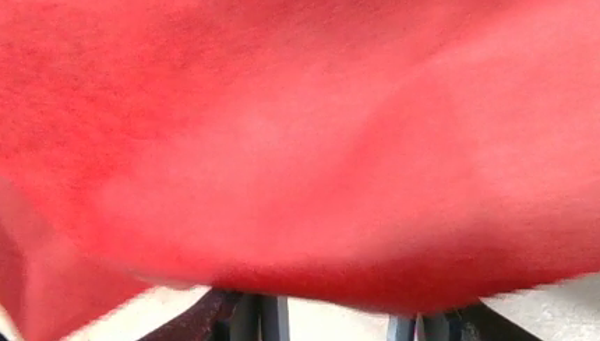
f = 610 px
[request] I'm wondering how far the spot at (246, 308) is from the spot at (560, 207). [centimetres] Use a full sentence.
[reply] The direct distance between the spot at (560, 207) and the spot at (246, 308) works out to 6.4 centimetres.
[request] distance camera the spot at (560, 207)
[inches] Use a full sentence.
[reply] The spot at (560, 207) appears at a camera distance of 4.5 inches.
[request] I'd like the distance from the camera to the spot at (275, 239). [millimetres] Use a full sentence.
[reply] From the viewpoint of this photo, the spot at (275, 239) is 124 millimetres away.
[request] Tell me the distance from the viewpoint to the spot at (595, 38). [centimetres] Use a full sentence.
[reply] The spot at (595, 38) sits 11.7 centimetres from the camera.
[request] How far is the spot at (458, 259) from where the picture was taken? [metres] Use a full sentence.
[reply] The depth of the spot at (458, 259) is 0.115 metres.
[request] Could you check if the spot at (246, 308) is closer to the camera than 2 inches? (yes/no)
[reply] No
